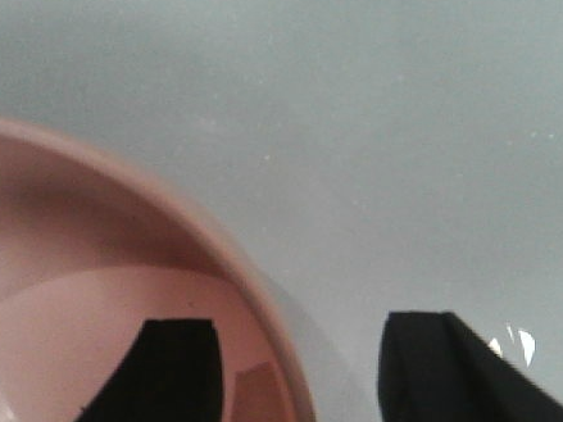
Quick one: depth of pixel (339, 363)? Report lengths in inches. approx. 6.7in
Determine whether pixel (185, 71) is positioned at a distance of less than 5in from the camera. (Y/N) N
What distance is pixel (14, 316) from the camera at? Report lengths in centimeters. approx. 16.8cm
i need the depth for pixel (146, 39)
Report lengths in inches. approx. 6.5in
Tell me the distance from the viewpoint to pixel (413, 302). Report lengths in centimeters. approx. 16.4cm
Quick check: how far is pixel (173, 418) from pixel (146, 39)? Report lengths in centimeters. approx. 10.7cm
